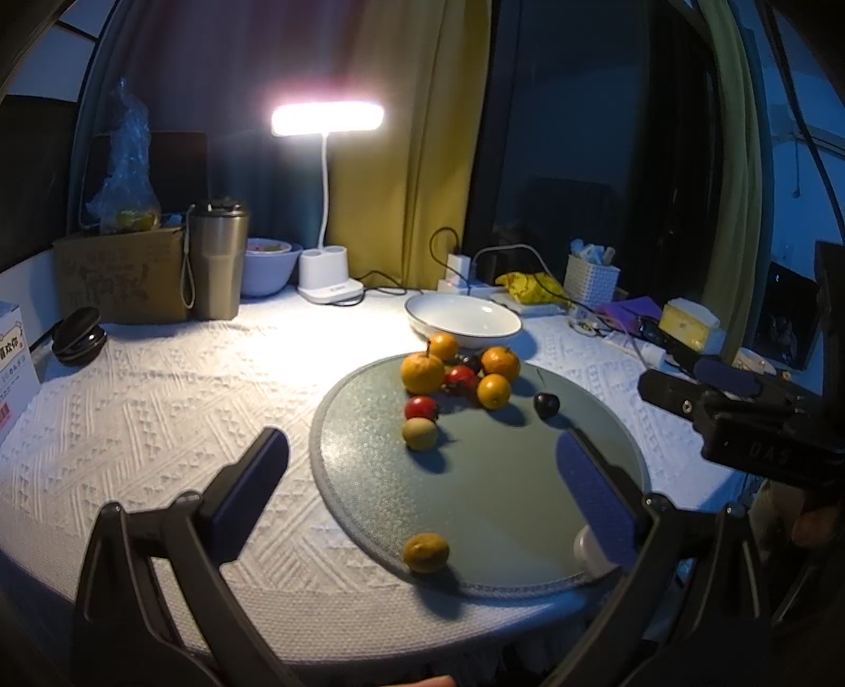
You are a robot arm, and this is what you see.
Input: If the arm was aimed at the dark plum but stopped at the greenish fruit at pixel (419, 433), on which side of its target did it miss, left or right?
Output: Left
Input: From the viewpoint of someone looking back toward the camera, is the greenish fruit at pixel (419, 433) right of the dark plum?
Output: Yes
